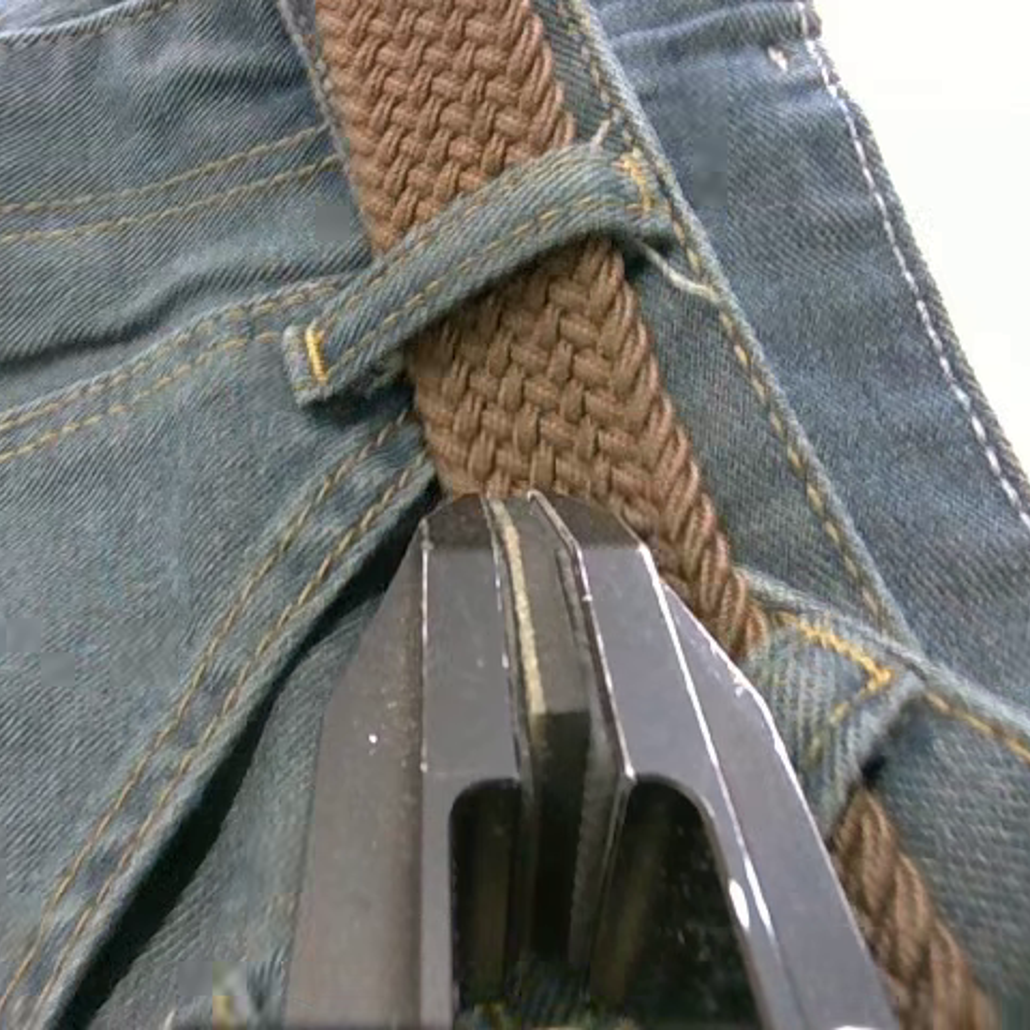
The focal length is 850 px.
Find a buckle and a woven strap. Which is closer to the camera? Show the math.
Buckle: pixel (554, 782), depth ~ 6.1 cm
Woven strap: pixel (541, 391), depth ~ 9.7 cm
Depths: 6.1 < 9.7
Closer to the camera: buckle
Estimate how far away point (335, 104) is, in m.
0.118
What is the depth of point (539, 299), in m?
0.099
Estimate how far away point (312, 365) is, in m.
0.104
